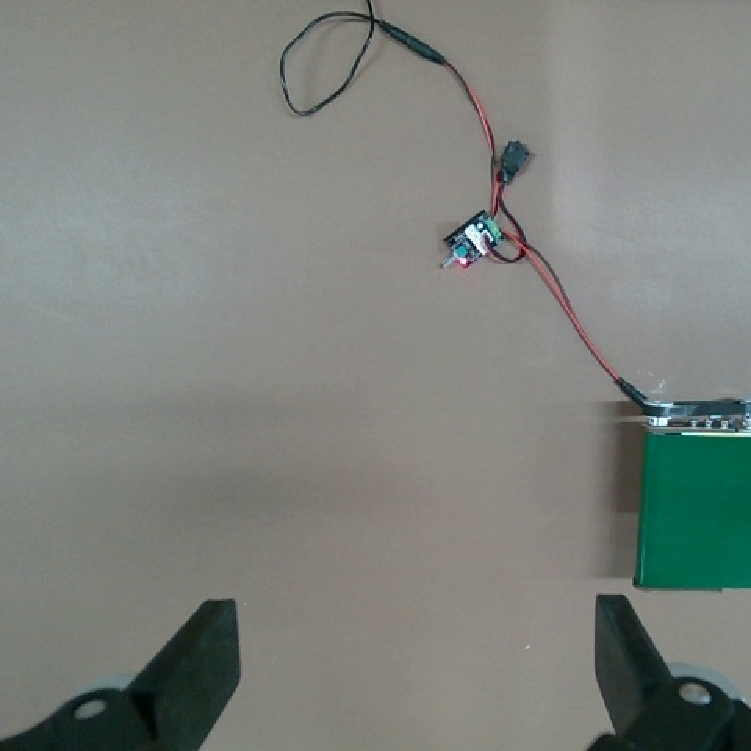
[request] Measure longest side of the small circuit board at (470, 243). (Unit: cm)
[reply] 6 centimetres
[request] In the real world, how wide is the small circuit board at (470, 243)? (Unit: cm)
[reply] 4 centimetres
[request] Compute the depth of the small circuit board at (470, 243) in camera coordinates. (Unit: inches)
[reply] 23 inches
